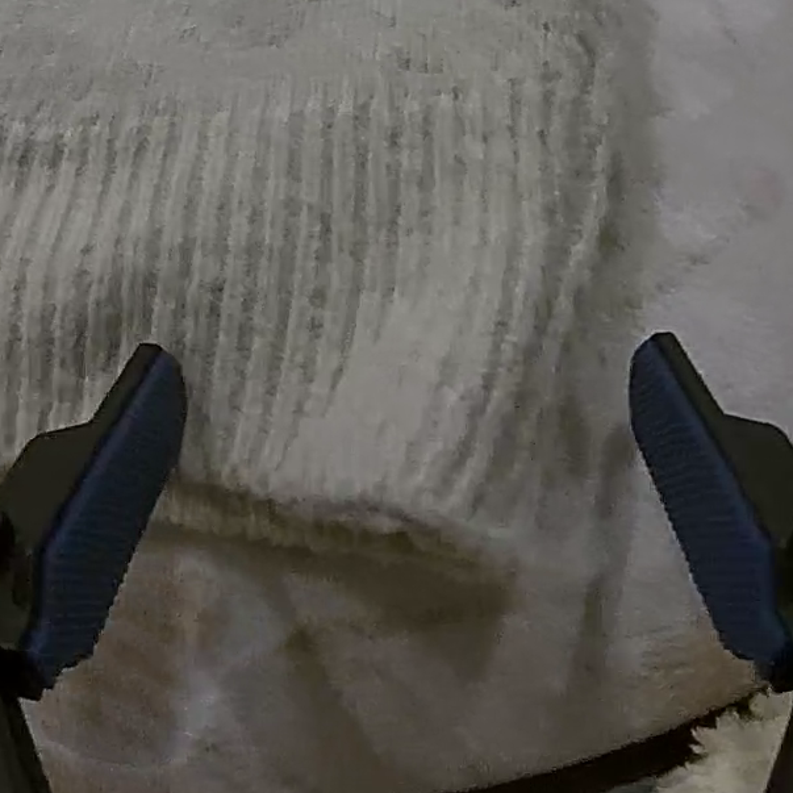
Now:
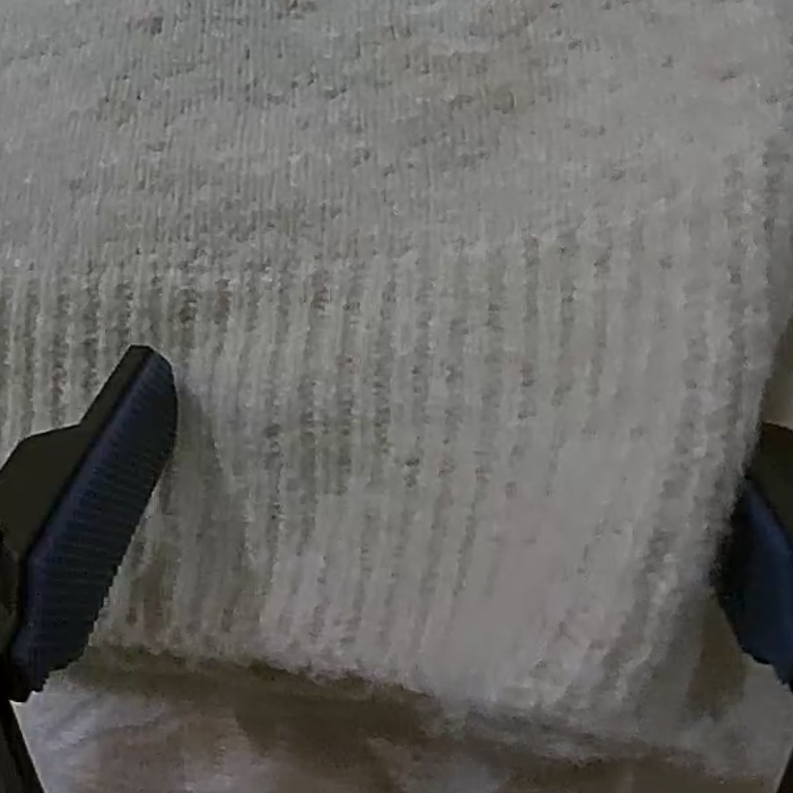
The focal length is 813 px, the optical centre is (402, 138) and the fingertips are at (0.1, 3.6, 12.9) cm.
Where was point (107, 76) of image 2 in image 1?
out of view
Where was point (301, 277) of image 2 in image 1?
[126, 129]
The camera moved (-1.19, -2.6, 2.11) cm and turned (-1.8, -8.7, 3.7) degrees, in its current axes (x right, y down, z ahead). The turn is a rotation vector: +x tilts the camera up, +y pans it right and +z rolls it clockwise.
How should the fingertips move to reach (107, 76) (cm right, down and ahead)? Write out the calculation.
Match in image 1: out of view, so can't triangulate
Depth: about 14.2 cm
Right of the camera: about -5.4 cm
Down from the camera: about -1.1 cm
Offset = (right, down, depth) - fingertips = (-5.4, -1.1, 14.2) - (0.1, 3.6, 12.9) = (-5.5, -4.7, 1.3) cm
Between the fingers? no
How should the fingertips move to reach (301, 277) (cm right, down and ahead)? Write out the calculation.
Match in image 1: (126, 129)
Lens distortion: small
Without the rotation = (126, 129) rotated by (1.8, 8.7, -3.7) degrees = (257, 118)
Shift in y = 118 - 277 = -159 px
Pixels from centre = 118 - 138 = -20 px
Depth = (focal length * move down - pixels from centre * move ahead) / shift = (813 * (-2.6) - (-20) * 2.11) / (-159) = (-2113.8 - (-42.2)) / (-159) = -2071.6 / (-159) = 13.0 cm
Right of the camera = (x - centre x) * depth / focal length = (301 - 402) * 13.0 / 813 = -1.6 cm
Down from the camera = (y - centre y) * depth / focal length = (277 - 138) * 13.0 / 813 = 2.2 cm
Offset = (right, down, depth) - fingertips = (-1.6, 2.2, 13.0) - (0.1, 3.6, 12.9) = (-1.7, -1.4, 0.1) cm
Between the fingers? maybe
